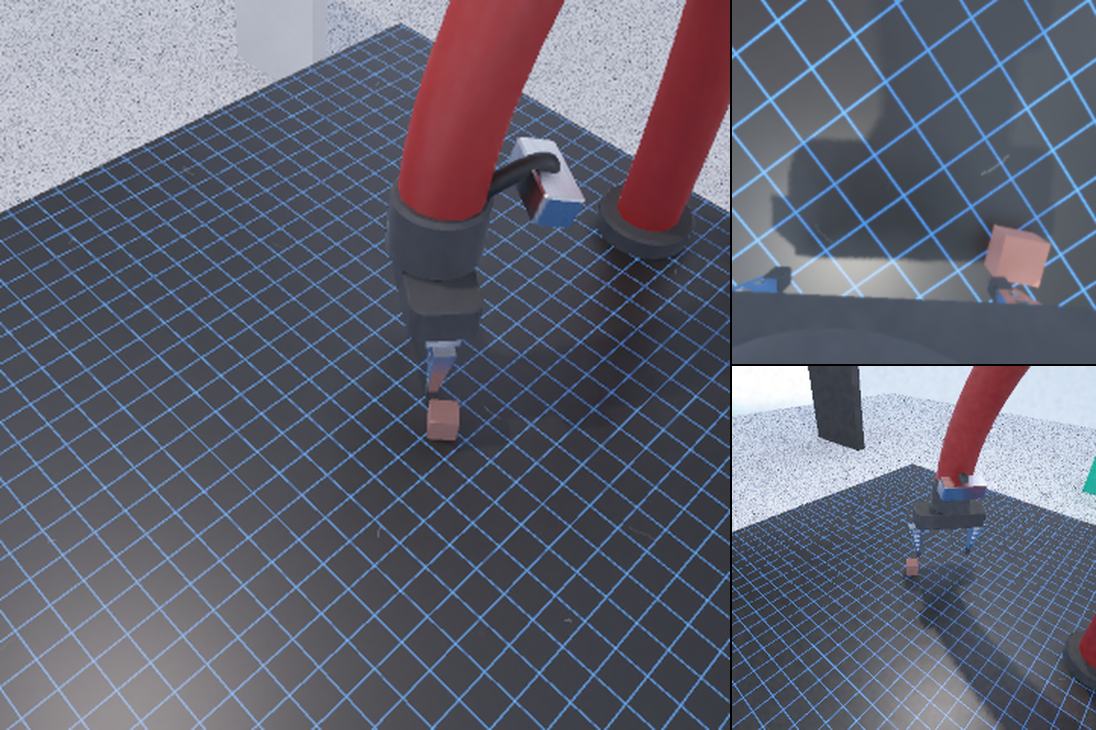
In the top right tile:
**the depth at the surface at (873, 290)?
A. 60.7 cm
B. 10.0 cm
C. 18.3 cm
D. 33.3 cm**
C

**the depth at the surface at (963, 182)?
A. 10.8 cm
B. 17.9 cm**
B

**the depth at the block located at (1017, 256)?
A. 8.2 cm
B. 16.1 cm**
B

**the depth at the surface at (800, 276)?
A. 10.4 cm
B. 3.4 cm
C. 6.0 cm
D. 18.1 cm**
D

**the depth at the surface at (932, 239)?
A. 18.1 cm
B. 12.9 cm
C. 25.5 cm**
A

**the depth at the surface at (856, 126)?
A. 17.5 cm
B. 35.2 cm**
A

